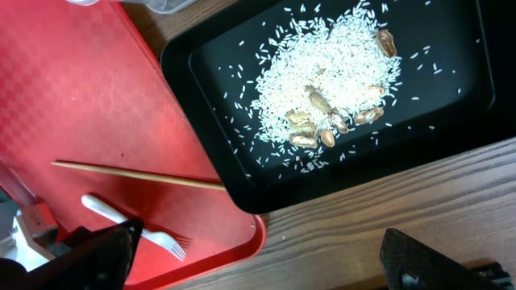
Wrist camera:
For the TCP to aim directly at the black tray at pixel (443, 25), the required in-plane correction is 6.2 inches right and 2.8 inches up.
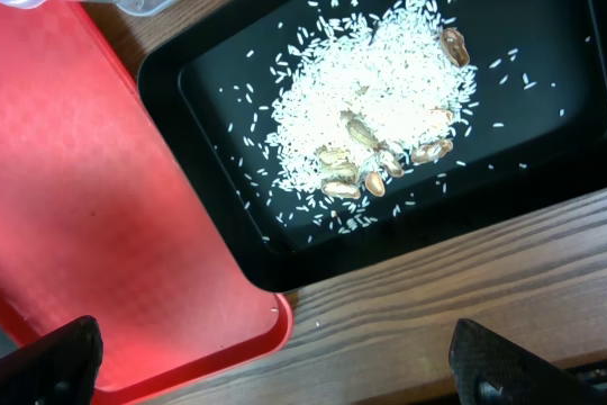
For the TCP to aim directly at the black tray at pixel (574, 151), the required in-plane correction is 7.6 inches right and 0.1 inches up.
